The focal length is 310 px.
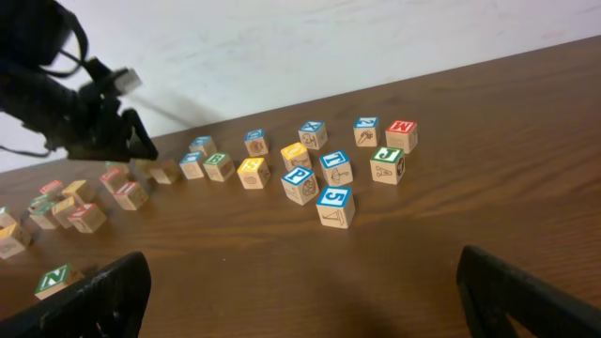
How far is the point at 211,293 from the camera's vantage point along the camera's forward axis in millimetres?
289

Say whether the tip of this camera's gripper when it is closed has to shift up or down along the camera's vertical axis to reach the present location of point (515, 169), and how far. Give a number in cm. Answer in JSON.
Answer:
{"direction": "up", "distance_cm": 3.3}

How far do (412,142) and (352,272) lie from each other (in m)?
0.195

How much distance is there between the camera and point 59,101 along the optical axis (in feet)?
1.093

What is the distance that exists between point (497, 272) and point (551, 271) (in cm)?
20.9

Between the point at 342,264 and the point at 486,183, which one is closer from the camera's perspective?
the point at 342,264

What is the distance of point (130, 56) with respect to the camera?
0.569 metres

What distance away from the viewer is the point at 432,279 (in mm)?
244

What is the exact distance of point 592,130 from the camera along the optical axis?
33.6cm

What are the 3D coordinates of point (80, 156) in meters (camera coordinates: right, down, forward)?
(-0.265, -0.013, 0.368)

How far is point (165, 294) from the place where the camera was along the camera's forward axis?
11.91 inches

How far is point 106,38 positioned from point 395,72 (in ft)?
1.768

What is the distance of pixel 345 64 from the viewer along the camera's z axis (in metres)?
0.569

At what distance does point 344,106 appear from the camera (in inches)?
21.62

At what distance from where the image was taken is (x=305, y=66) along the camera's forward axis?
1.879ft

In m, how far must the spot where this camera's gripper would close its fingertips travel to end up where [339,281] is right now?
0.186

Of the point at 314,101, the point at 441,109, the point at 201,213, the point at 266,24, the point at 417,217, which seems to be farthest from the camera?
the point at 314,101

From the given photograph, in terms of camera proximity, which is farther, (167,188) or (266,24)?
(266,24)

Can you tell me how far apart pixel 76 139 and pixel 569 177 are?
0.527 metres

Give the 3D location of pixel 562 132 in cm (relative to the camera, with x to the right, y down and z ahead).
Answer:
(30.4, -4.0, 34.6)

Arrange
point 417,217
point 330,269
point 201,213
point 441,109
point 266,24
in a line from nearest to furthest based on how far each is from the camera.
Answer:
point 330,269, point 417,217, point 201,213, point 441,109, point 266,24

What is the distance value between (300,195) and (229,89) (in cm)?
34.1

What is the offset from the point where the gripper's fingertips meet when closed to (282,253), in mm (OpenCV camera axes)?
(-15, 52, 212)

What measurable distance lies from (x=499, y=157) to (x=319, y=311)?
0.263 m

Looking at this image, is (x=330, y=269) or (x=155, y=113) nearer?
(x=330, y=269)

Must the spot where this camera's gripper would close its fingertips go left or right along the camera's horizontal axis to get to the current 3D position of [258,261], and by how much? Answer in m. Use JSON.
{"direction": "left", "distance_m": 0.039}

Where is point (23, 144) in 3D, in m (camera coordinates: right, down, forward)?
(-0.614, -0.052, 0.677)
